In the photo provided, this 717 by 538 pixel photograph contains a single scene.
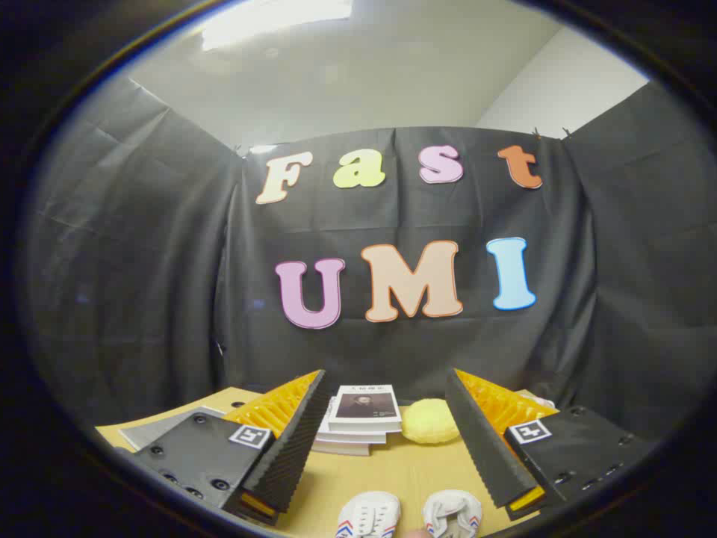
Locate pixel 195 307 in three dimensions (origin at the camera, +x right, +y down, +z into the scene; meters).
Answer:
(-0.744, 0.184, 0.916)

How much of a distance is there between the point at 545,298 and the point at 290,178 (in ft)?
4.30

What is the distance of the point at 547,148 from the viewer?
2.761ft

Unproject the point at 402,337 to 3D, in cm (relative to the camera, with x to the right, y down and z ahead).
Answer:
(16.2, 29.3, 87.3)

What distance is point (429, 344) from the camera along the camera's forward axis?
843mm

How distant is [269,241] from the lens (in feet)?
3.54

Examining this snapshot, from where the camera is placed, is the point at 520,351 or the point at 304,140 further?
the point at 304,140

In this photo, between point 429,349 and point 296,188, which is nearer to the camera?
point 429,349

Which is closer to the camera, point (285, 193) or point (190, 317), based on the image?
point (190, 317)

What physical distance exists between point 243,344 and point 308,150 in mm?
1146

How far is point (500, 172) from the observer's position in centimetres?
89.8

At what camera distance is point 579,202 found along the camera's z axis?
2.423 ft

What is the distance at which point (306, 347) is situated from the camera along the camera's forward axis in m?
0.96

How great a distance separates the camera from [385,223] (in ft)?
3.19

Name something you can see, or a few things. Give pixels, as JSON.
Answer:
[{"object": "grey flat sheet", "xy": [157, 427]}, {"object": "wooden table", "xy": [393, 478]}]

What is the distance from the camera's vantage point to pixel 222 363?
964mm

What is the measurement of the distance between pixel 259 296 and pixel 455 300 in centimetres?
82.7

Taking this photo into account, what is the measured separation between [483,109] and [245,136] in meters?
2.14
